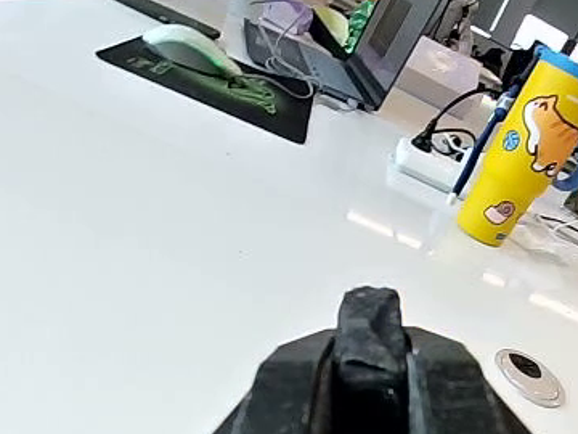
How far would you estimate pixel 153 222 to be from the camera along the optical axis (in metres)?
0.347

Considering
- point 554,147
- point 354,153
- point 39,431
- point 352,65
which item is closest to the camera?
point 39,431

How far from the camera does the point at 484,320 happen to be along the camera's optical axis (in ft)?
1.277

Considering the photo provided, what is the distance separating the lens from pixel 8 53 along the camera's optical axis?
0.515 metres

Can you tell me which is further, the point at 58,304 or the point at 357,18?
the point at 357,18

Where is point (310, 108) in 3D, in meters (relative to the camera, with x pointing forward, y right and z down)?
(0.785, 0.036, -0.160)

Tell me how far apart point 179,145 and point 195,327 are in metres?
0.245

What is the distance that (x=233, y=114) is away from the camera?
0.620m

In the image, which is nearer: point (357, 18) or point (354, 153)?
point (354, 153)

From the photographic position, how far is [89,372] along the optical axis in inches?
8.68

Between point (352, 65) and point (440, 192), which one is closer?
point (440, 192)

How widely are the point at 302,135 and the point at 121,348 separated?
0.458 m

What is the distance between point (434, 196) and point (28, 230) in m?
0.484

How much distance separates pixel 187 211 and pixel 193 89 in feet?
0.990

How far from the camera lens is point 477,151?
1.898 ft

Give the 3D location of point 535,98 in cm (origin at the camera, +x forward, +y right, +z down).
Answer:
(51.4, 26.0, -12.5)

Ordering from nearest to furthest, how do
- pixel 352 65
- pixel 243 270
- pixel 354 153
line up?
pixel 243 270, pixel 354 153, pixel 352 65

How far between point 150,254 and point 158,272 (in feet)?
0.058

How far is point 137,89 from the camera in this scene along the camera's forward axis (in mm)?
568

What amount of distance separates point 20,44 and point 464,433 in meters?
0.592

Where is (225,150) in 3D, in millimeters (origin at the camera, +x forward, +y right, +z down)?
(510, -59, -62)

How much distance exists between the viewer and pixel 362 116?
35.07 inches

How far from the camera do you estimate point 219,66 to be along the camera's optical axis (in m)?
0.721
